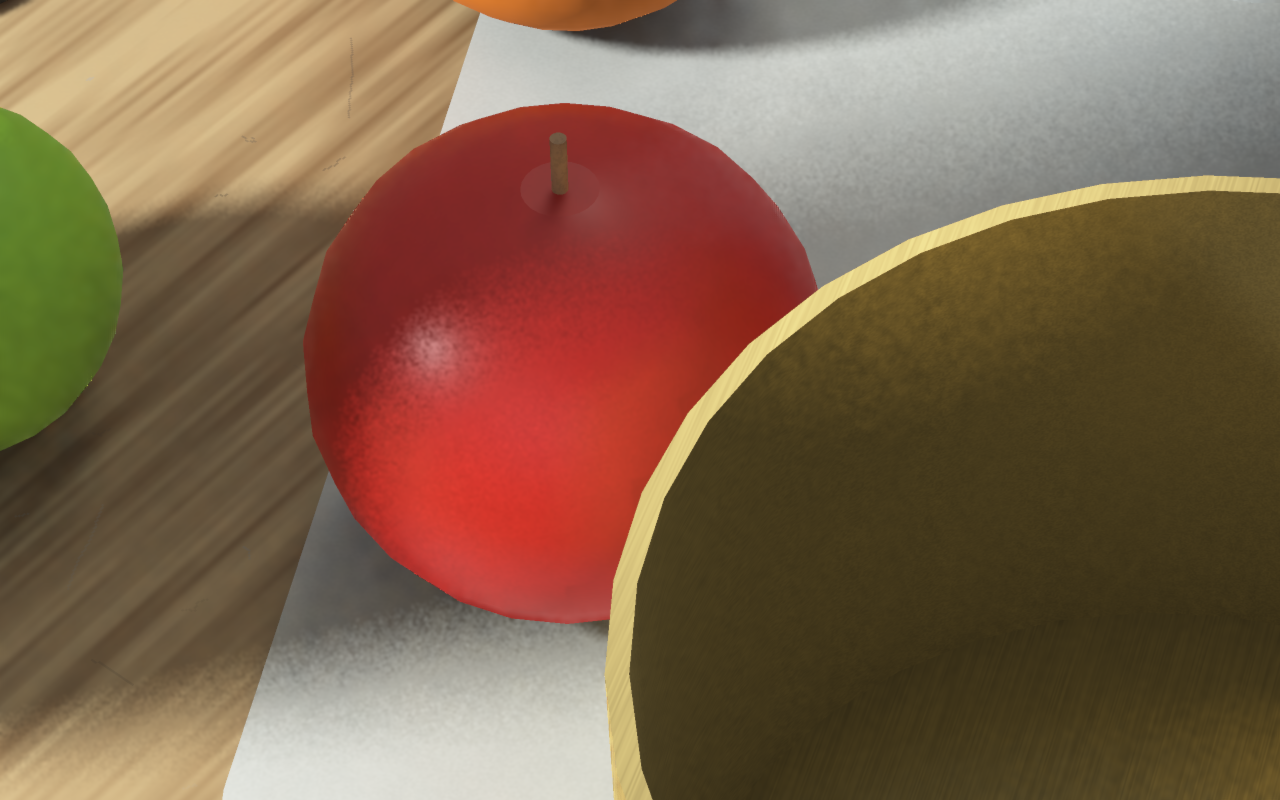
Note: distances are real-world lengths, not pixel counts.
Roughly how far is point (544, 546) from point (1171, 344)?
9.6 centimetres

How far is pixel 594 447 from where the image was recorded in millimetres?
476

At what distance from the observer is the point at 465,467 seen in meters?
0.480

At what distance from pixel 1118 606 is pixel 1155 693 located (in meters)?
0.016

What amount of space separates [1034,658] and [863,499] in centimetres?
5.5

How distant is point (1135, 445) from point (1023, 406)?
22 millimetres

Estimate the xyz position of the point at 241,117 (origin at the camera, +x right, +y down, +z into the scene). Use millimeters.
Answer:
(-74, -52, 609)

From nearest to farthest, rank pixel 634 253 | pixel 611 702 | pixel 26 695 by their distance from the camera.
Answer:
pixel 611 702
pixel 634 253
pixel 26 695

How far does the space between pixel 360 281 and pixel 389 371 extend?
0.016m

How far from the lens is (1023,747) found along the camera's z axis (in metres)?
0.505

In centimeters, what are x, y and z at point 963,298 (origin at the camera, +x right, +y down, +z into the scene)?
(4.5, -1.4, 46.0)

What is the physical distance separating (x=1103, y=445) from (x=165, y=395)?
0.545ft

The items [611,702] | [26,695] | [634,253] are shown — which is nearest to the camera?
[611,702]

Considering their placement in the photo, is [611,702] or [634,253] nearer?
[611,702]

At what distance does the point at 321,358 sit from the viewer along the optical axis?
19.54 inches

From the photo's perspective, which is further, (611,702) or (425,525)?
(425,525)

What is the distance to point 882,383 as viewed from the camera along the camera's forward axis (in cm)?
46.3

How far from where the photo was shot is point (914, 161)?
598mm

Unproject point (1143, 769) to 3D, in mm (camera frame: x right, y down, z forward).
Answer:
(77, 56, 502)

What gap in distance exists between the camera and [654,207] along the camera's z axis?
1.595 feet

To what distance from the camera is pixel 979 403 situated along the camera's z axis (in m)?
0.478

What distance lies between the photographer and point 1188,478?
500 millimetres
